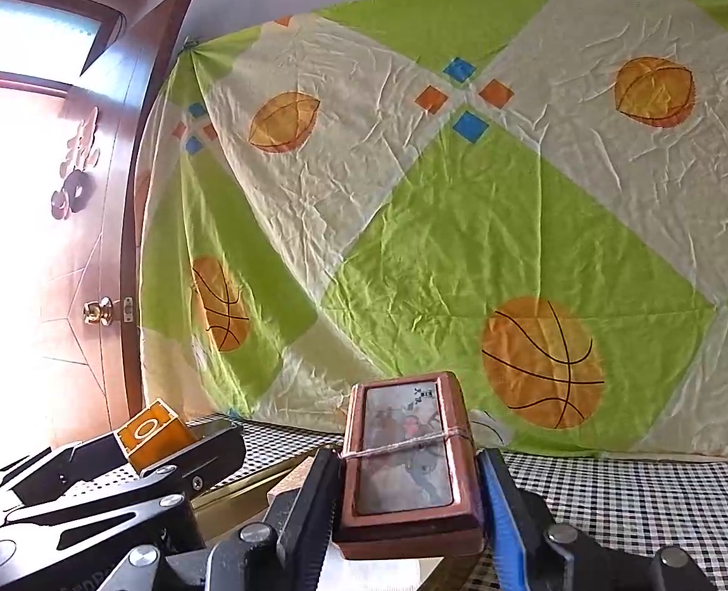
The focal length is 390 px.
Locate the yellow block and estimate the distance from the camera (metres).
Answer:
(154, 431), 0.144 metres

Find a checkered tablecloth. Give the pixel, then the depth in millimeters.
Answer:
(686,523), 221 millimeters

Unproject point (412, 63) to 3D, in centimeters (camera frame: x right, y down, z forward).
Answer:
(6.1, -35.5, 51.1)

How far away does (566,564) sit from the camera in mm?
55

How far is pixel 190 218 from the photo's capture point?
0.673 metres

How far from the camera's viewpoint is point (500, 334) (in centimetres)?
44.8

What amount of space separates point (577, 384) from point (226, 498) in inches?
15.69

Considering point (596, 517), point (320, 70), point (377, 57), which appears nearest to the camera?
point (596, 517)

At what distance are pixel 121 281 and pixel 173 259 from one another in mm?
161

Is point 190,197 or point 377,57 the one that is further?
point 190,197

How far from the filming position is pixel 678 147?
13.88 inches

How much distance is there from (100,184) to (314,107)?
0.640 metres

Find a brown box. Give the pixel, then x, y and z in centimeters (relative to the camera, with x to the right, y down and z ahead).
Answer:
[407, 479], at (1.2, 5.2, 10.1)

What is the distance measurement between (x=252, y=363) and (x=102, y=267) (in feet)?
1.663

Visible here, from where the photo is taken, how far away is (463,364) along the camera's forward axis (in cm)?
46.6

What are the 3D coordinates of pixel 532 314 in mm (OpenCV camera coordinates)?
(198, 18, 432)

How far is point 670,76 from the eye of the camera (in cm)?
35.3

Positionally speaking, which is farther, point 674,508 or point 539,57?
point 539,57

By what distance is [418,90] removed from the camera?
50.4 cm

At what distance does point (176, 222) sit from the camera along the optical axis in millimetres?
708
